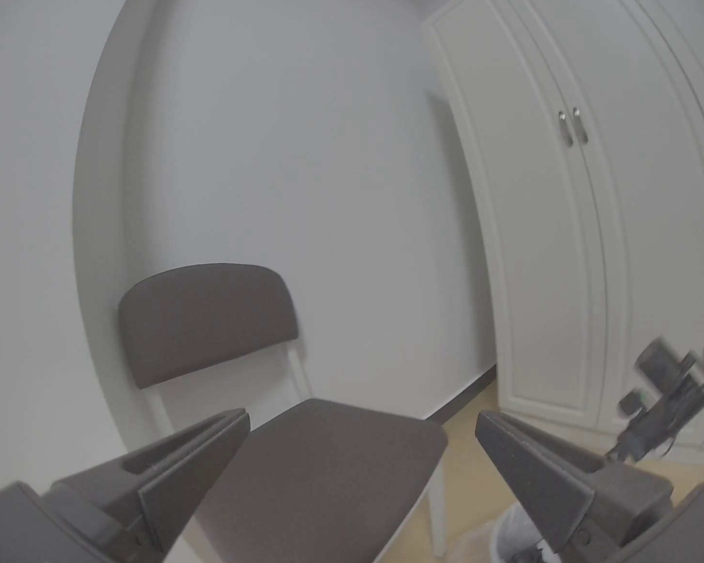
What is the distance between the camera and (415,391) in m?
0.905

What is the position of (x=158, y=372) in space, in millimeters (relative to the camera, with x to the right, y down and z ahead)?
(-345, 157, 359)

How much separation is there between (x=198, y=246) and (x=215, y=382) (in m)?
0.331

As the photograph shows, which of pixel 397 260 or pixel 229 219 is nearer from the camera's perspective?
pixel 229 219

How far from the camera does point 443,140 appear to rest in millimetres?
1114

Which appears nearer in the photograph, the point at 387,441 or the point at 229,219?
the point at 387,441

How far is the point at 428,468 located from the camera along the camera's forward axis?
0.302 metres

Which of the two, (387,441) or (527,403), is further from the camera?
(527,403)

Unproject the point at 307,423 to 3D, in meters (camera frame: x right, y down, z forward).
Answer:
(-0.096, 0.297, 0.474)

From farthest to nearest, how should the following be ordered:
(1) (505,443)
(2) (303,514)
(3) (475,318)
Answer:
(3) (475,318) → (2) (303,514) → (1) (505,443)

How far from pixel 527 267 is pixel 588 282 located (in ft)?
0.673

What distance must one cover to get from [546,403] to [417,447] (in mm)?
714

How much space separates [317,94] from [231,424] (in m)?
0.973

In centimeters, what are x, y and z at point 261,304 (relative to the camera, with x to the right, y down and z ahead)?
(-20.5, 5.2, 55.0)

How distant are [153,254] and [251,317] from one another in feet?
0.932

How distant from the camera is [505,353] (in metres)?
0.824

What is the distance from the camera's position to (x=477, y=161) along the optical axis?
0.790 metres

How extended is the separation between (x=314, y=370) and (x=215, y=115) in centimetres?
78.1

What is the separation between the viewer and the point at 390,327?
84.9cm

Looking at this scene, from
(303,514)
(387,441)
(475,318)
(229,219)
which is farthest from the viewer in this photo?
(475,318)

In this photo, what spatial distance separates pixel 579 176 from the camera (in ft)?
1.710

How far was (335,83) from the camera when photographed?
0.793 metres

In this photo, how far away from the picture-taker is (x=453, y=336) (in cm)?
104.7
